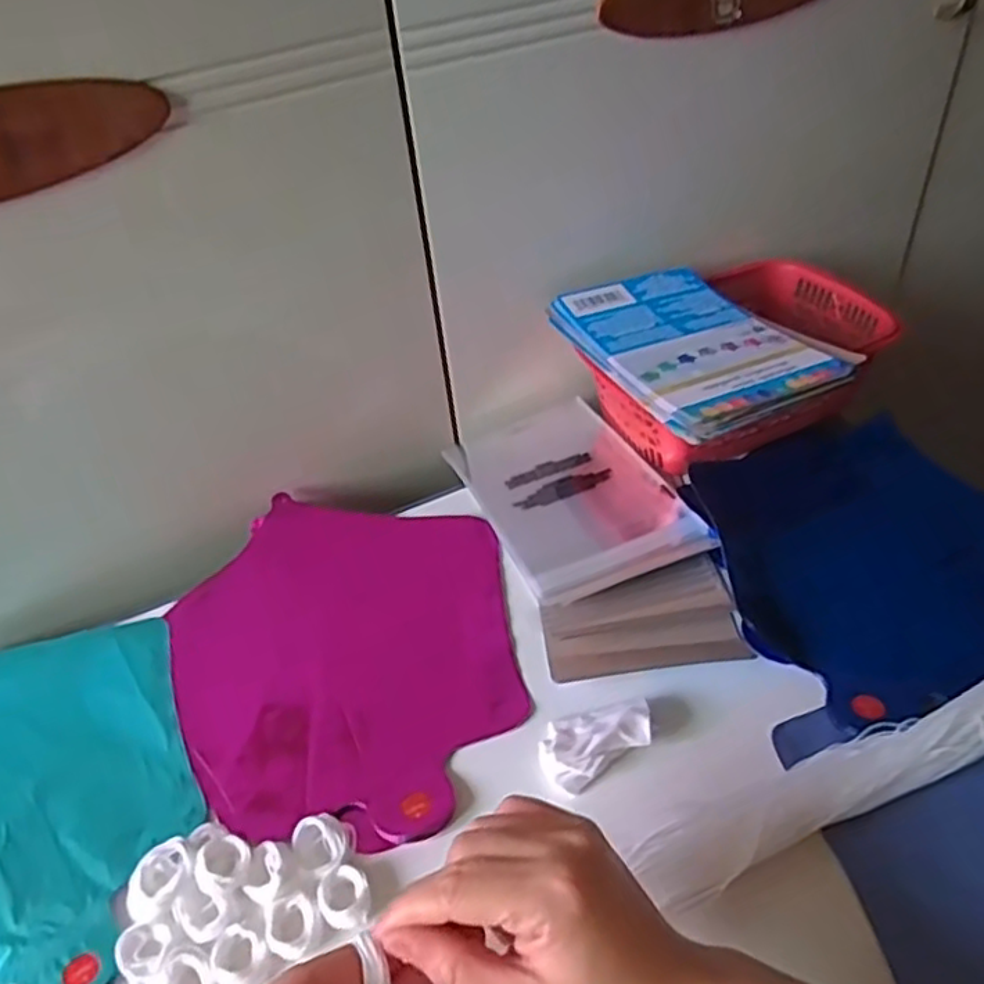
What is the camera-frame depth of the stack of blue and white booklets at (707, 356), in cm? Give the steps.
Opposite edges: (550, 306), (866, 358)
Physical span across the line of sight ≈ 21.2 cm
Apparent span = sqrt((866 - 550)^2 + (358 - 306)^2) = 320 px
Focal length ≈ 800 px
Depth = focal length * physical span / apparent span = 800 * 21.2 / 320 = 53.0 cm
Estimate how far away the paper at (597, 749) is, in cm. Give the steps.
Opposite edges: (539, 765), (651, 728)
Physical span across the line of sight ≈ 6.0 cm
Apparent span = sqrt((651 - 539)^2 + (765 - 728)^2) = 118 px
Depth = focal length * physical span / apparent span = 800 * 6.0 / 118 = 40.7 cm
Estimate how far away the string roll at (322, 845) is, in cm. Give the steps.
Opposite edges: (320, 814), (320, 877)
Physical span across the line of sight ≈ 3.1 cm
Apparent span = 877 - 814 = 63 px
Depth = focal length * physical span / apparent span = 800 * 3.1 / 63 = 39.4 cm
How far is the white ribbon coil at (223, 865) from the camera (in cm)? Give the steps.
Opposite edges: (221, 834), (221, 896)
Physical span across the line of sight ≈ 3.0 cm
Apparent span = 896 - 834 = 62 px
Depth = focal length * physical span / apparent span = 800 * 3.0 / 62 = 38.7 cm
